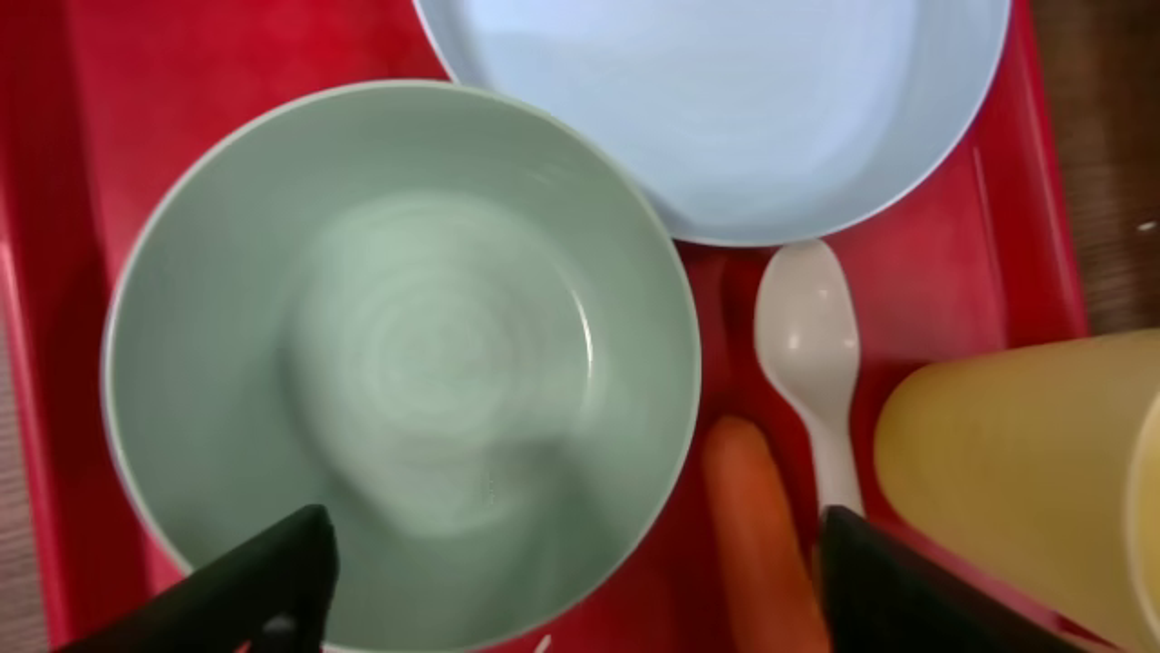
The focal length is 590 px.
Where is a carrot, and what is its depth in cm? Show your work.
Pixel: (774, 614)
Edge pixels: (718, 550), (793, 529)
Apparent size = sqrt((793 - 718)**2 + (550 - 529)**2) = 78 px
True size ~ 2.2 cm
Distance from the camera = focal length * true size / apparent size = 590 * 2.2 / 78 = 16.6 cm
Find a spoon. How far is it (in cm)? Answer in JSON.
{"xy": [803, 314], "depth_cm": 17.6}
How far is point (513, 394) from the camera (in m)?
0.171
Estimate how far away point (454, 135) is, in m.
0.138
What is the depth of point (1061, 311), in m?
0.189
